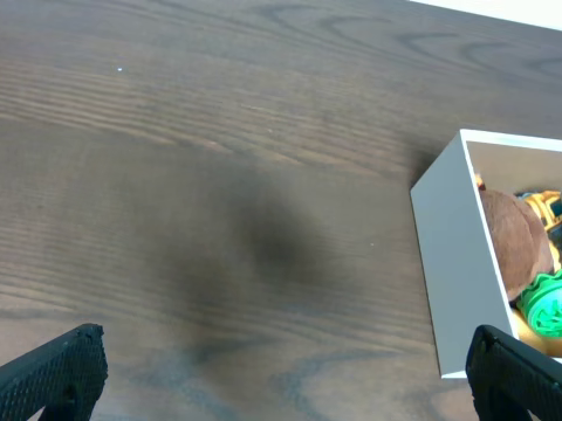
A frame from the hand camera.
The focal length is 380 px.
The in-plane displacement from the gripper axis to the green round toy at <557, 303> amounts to 20.4cm right and 11.1cm down.
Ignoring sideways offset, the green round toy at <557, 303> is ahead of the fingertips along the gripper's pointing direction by 14.9cm.
